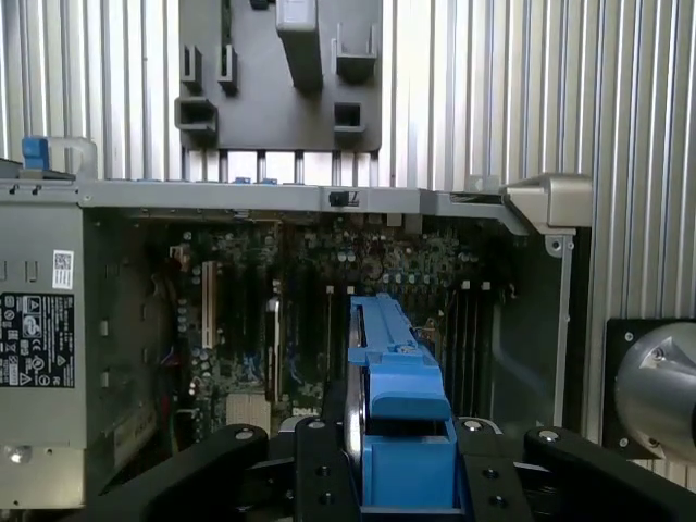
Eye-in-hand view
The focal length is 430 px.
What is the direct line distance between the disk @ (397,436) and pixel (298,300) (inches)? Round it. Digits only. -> 13
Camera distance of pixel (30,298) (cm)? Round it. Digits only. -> 28
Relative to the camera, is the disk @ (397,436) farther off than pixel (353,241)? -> nope
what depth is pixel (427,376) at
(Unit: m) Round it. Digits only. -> 0.10
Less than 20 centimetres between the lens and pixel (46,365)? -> nope
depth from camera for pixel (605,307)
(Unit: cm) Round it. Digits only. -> 47
